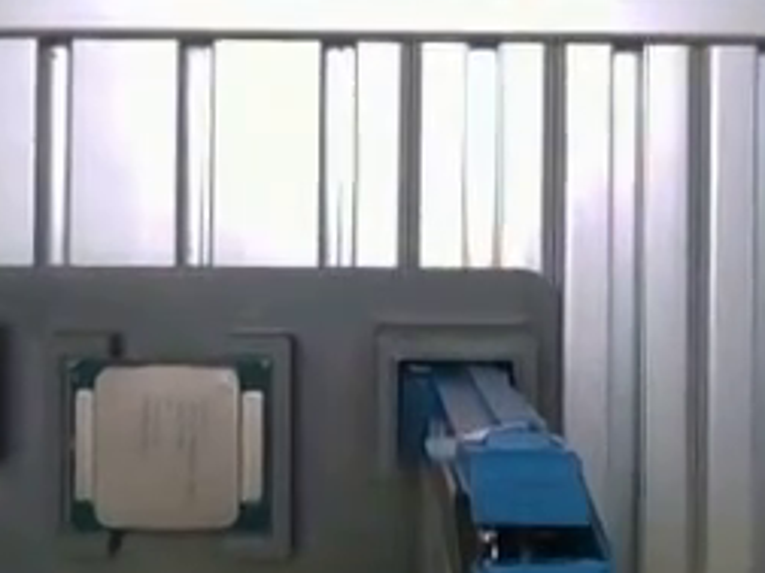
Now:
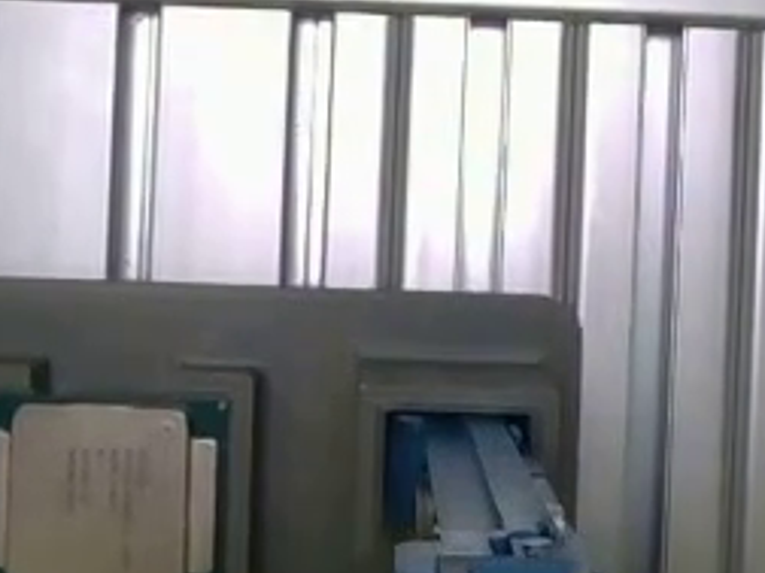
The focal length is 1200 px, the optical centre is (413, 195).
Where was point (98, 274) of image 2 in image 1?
[168, 261]
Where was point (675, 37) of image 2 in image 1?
[638, 53]
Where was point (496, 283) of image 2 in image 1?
[496, 260]
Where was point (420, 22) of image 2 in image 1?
[427, 48]
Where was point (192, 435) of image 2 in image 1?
[242, 389]
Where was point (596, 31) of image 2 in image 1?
[572, 50]
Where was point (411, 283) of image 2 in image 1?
[425, 262]
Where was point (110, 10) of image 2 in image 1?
[171, 45]
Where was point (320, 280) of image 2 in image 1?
[351, 261]
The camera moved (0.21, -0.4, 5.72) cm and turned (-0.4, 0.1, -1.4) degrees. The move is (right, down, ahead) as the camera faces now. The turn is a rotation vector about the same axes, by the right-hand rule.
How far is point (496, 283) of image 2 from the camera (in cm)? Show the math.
Same point in image 1: (496, 260)
Lens distortion: small
With the camera's turn undone = (496, 260) rotated by (0.4, -0.1, 1.4) degrees = (492, 254)
Shift in y = 254 - 283 = -29 px
Pixels from centre = 254 - 195 = 59 px
Depth = (focal length × move down - pixels from centre × move ahead) / shift = (1200 × (-0.4) - 59 × 5.72) / (-29) = (-480 - 337.48) / (-29) = -817.48 / (-29) = 28.2 cm
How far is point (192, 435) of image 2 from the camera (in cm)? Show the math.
Same point in image 1: (242, 389)
Lens distortion: small
With the camera's turn undone = (242, 389) rotated by (0.4, -0.1, 1.4) degrees = (235, 376)
Shift in y = 376 - 435 = -59 px
Pixels from centre = 376 - 195 = 181 px
Depth = (focal length × move down - pixels from centre × move ahead) / shift = (1200 × (-0.4) - 181 × 5.72) / (-59) = (-480 - 1035.32) / (-59) = -1515.32 / (-59) = 25.7 cm
